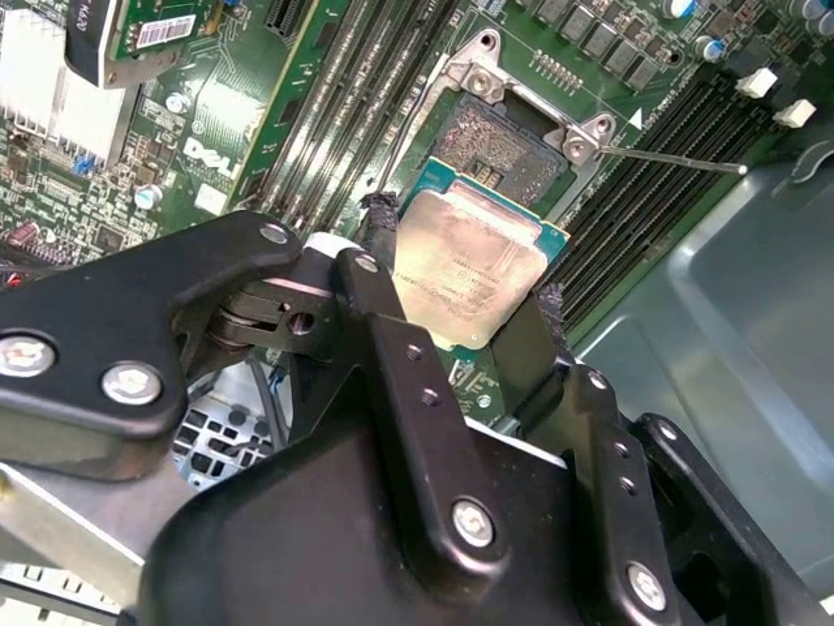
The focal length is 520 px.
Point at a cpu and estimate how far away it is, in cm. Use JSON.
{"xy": [472, 268], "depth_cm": 14.3}
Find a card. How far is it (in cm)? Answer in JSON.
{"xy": [138, 50], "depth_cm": 14.1}
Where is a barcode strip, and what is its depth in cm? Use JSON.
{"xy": [171, 28], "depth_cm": 15.1}
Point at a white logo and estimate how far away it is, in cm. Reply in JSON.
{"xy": [209, 153], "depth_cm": 21.6}
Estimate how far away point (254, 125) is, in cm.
20.9
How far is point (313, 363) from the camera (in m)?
0.110
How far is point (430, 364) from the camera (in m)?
0.085
